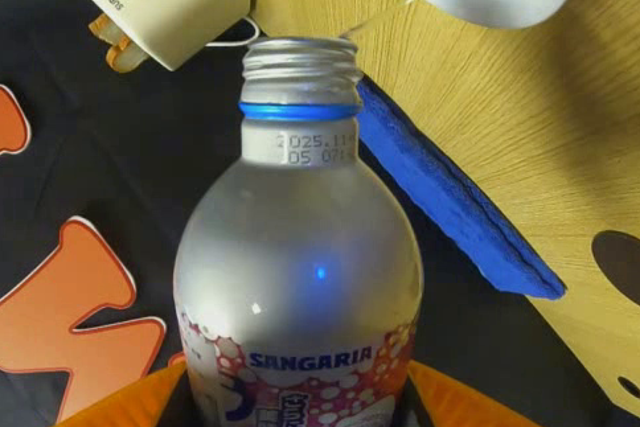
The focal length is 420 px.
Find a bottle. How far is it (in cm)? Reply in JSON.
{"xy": [296, 282], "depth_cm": 8.6}
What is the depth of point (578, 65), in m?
0.167
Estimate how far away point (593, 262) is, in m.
0.283
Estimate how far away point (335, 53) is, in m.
0.091
